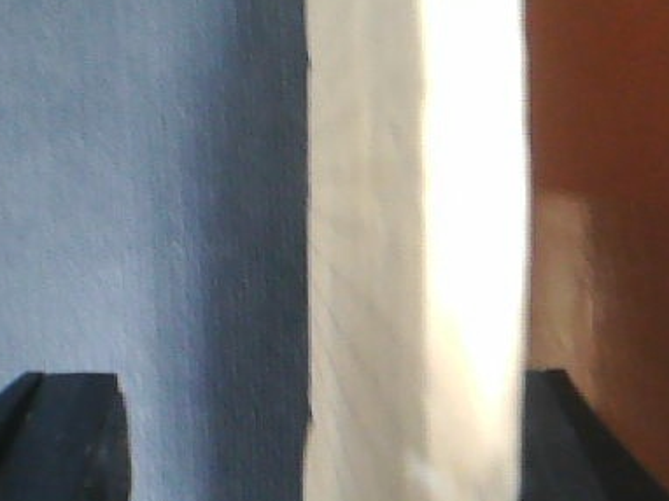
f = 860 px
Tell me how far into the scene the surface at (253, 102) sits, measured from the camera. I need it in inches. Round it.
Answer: 9
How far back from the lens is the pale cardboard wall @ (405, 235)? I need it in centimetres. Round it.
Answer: 10
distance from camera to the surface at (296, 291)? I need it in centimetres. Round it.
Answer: 25
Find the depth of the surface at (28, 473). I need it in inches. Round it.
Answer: 4
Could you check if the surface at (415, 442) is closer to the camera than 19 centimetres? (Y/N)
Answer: Y
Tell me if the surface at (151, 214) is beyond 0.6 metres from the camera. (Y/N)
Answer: N
